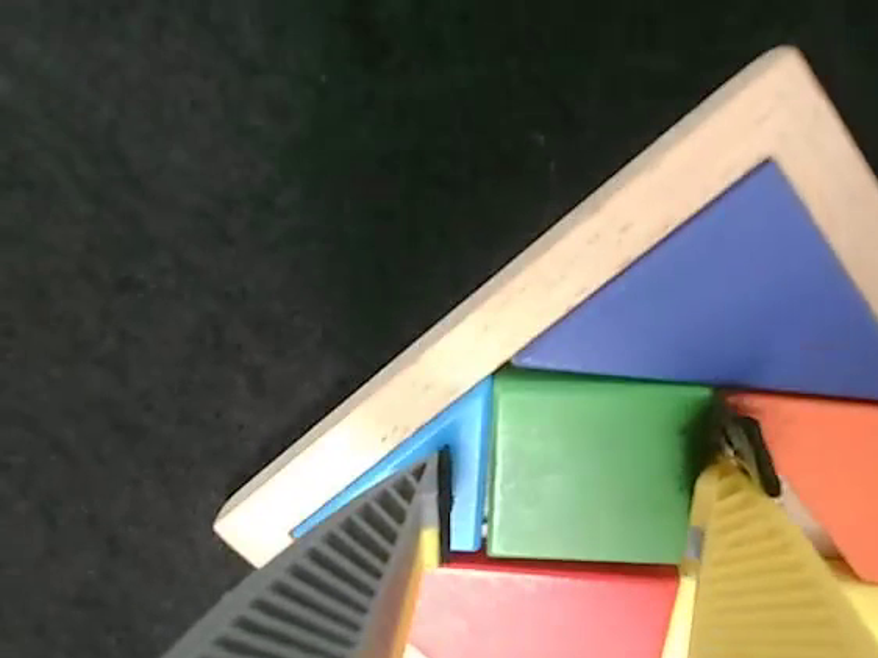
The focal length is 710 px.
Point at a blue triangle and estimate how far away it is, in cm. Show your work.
Location: (744, 300)
Opposite edges: (718, 385), (737, 183)
Size in pixels = sqrt((737 - 718)^2 + (385 - 183)^2) = 203 px
Physical size ≈ 3.1 cm
Distance from the camera = focal length * physical size / size in pixels = 710 * 3.1 / 203 = 10.8 cm
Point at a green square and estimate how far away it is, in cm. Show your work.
Location: (596, 454)
Opposite edges: (494, 461), (695, 476)
Size in pixels = sqrt((695 - 494)^2 + (476 - 461)^2) = 202 px
Physical size ≈ 3.3 cm
Distance from the camera = focal length * physical size / size in pixels = 710 * 3.3 / 202 = 11.6 cm
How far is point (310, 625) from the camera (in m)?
0.086
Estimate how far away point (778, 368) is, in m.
0.108
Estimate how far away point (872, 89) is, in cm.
9.4
